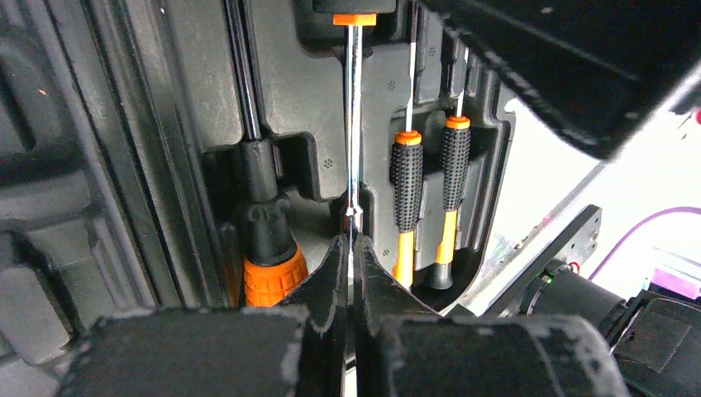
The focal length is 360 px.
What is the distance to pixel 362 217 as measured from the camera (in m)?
0.141

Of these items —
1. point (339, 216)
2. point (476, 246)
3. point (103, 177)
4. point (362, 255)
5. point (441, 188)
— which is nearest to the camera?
point (103, 177)

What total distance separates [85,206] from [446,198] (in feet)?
0.452

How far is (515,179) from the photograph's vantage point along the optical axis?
0.814 feet

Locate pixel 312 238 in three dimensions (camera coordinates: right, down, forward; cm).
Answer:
(-1.7, 1.5, 13.9)

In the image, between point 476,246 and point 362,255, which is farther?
point 476,246

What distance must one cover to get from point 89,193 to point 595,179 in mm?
377

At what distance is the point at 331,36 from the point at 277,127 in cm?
3.6

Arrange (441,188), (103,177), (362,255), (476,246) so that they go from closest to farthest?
(103,177) → (362,255) → (441,188) → (476,246)

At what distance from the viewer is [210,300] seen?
0.122 m

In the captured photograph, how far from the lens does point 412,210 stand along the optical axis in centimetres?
15.3

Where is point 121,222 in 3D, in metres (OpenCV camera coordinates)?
(-0.066, 0.006, 0.100)

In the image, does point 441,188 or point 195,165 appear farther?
point 441,188

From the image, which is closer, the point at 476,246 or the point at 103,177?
the point at 103,177

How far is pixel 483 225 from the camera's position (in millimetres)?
191

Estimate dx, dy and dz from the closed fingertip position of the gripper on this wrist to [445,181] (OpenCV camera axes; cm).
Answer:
(4.3, -2.7, 1.7)

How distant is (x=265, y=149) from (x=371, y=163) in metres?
0.040

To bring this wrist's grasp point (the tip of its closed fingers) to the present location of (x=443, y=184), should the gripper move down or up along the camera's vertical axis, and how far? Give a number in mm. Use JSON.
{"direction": "up", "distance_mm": 25}

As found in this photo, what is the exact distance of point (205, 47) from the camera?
92mm

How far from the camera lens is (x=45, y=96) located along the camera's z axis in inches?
3.48

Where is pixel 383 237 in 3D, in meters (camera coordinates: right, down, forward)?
(0.012, 0.016, 0.151)

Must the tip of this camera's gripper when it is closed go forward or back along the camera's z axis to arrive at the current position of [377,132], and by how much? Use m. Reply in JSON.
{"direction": "back", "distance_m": 0.020}

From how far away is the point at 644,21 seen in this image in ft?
0.146

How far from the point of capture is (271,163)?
0.374 ft

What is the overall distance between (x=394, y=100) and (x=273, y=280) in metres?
0.078

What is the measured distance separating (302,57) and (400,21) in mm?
43

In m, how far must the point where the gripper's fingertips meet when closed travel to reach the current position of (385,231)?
0.015
